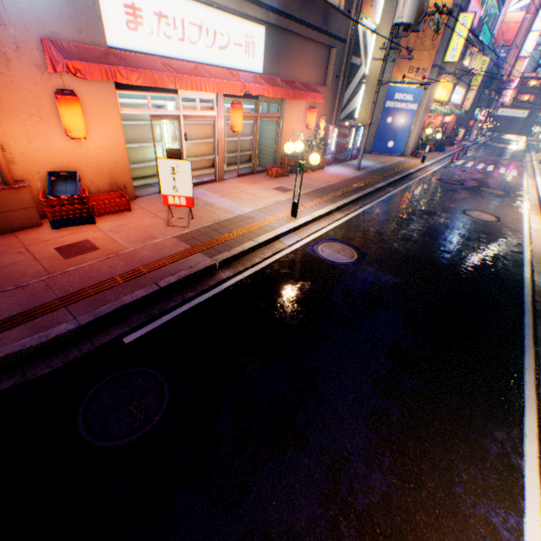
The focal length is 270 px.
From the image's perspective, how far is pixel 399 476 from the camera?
9.93 ft

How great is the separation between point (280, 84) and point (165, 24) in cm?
467

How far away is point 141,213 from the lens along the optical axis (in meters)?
7.88

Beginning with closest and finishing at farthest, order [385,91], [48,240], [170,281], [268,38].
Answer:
1. [170,281]
2. [48,240]
3. [268,38]
4. [385,91]

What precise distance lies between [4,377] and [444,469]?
5.60m

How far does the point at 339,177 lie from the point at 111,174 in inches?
400

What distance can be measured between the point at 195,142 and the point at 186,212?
4.46 m

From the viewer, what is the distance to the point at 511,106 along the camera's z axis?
67375mm

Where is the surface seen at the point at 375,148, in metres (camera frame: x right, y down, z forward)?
(8.01, -9.29, 20.58)

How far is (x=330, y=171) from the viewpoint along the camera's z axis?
1479 cm

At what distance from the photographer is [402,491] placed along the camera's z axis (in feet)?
9.54

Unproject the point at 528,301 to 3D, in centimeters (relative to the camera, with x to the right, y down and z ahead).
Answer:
(591, 71, 619)

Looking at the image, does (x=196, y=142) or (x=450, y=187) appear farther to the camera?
(x=450, y=187)

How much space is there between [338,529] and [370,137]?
74.6 ft

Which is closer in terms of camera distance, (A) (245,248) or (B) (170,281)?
(B) (170,281)

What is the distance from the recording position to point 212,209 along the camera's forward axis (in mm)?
8633

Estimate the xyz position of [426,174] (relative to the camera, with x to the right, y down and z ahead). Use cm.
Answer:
(1002, -616, 1738)

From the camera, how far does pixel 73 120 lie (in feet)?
20.0

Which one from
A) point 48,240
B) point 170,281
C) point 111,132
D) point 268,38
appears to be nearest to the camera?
point 170,281

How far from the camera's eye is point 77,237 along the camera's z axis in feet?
21.0

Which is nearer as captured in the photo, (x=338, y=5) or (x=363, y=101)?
(x=338, y=5)

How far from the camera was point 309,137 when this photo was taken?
13.3 meters

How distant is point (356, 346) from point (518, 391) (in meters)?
2.42
